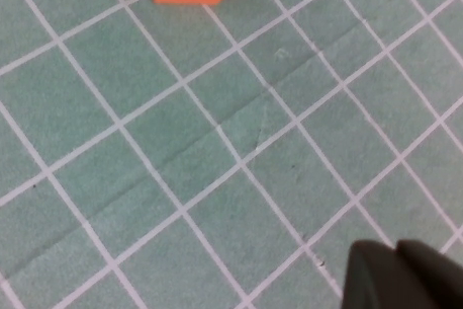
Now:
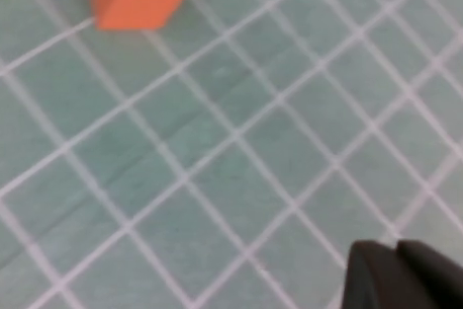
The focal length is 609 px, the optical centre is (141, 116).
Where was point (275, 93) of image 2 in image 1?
[338, 79]
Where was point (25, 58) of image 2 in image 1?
[81, 29]
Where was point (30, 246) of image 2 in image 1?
[84, 223]
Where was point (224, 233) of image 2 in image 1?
[282, 222]
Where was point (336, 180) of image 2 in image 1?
[399, 176]
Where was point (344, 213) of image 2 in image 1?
[406, 208]
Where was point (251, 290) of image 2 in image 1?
[307, 283]
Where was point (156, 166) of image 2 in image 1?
[212, 149]
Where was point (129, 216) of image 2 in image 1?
[184, 199]
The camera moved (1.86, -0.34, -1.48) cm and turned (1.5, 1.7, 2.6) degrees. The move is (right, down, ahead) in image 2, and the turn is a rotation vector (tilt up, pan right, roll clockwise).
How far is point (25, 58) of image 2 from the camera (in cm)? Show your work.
Match in image 1: (81, 29)
Lens distortion: small
With the camera's turn undone = (81, 29) rotated by (-1.5, -1.7, -2.6) degrees = (59, 48)
Shift in x = 59 − 25 = 34 px
Pixels from centre = 59 − 141 = -82 px
Depth = (focal length × move right − pixels from centre × move ahead) / shift = (609 × 1.86 − (-82) × (-1.48)) / 34 = (1132.74 − 121.36) / 34 = 1011.38 / 34 = 29.7 cm
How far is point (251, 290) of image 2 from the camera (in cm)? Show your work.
Match in image 1: (307, 283)
Lens distortion: small
With the camera's turn undone = (307, 283) rotated by (-1.5, -1.7, -2.6) degrees = (297, 292)
Shift in x = 297 − 251 = 46 px
Pixels from centre = 297 − 141 = 156 px
Depth = (focal length × move right − pixels from centre × move ahead) / shift = (609 × 1.86 − 156 × (-1.48)) / 46 = (1132.74 − (-230.88)) / 46 = 1363.62 / 46 = 29.6 cm
